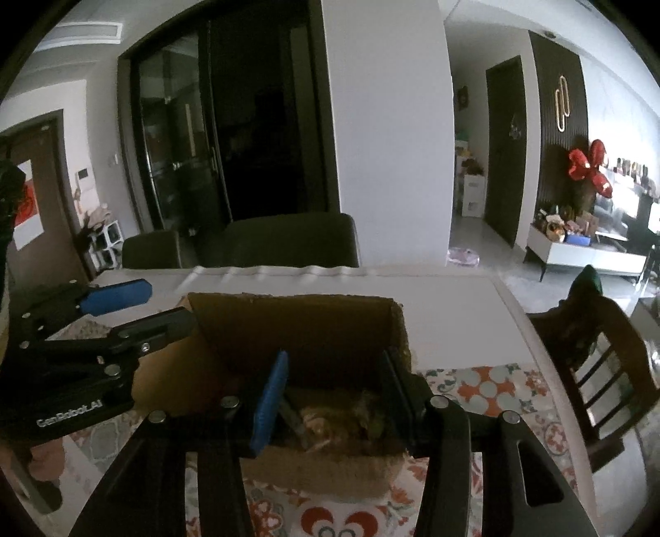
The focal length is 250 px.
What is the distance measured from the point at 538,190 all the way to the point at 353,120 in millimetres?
1824

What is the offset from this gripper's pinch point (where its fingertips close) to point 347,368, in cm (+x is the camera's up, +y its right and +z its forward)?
(-5.8, 1.4, 14.6)

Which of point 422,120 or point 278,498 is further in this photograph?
point 422,120

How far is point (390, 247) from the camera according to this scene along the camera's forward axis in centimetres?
136.4

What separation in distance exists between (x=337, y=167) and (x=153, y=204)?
1420 mm

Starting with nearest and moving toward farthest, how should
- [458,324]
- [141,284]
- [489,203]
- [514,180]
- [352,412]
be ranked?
[141,284] < [352,412] < [458,324] < [514,180] < [489,203]

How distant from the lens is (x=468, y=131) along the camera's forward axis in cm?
283.2

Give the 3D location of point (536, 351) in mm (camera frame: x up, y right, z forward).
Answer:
(-108, 326, 305)

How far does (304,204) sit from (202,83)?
1055 millimetres

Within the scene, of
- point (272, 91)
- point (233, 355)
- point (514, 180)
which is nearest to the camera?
point (233, 355)

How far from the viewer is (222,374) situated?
0.308 metres

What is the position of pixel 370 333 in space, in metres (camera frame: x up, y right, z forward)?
(-0.047, 0.035, 0.243)

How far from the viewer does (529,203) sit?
5.869ft

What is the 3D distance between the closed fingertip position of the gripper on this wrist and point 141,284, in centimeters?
14.4

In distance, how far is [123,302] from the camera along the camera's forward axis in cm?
13.1

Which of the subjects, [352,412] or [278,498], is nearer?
[278,498]

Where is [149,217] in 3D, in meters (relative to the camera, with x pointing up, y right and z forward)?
(0.520, -1.429, 1.531)

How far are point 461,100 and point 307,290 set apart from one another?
4.005 m

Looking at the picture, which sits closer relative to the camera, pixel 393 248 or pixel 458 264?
pixel 393 248

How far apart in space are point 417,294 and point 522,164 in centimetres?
247.0

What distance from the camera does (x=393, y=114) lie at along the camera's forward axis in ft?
3.212

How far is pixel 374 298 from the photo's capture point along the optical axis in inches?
8.92

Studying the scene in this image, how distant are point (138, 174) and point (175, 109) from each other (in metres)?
0.574

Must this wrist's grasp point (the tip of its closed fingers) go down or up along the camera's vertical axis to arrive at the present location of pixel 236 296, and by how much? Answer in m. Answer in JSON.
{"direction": "up", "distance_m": 0.025}

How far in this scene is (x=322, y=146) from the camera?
1.183 meters

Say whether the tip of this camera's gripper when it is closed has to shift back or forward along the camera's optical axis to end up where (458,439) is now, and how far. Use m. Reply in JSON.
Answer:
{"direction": "back", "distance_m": 0.074}

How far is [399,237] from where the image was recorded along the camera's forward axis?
4.343 feet
